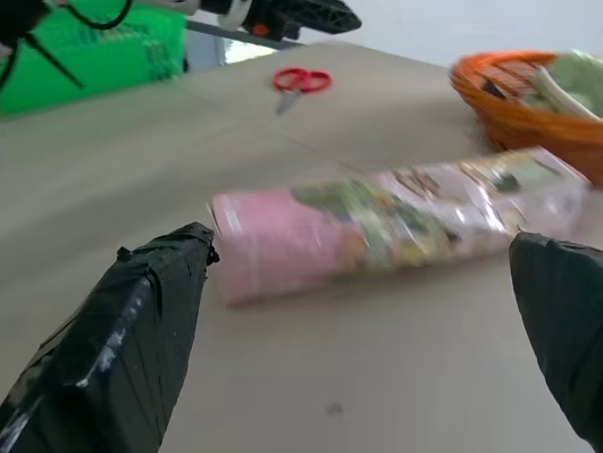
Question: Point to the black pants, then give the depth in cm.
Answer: The camera can't see the black pants from here.

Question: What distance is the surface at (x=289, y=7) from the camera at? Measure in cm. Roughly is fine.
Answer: 32 cm

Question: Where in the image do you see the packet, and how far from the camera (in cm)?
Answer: (x=396, y=218), 26 cm

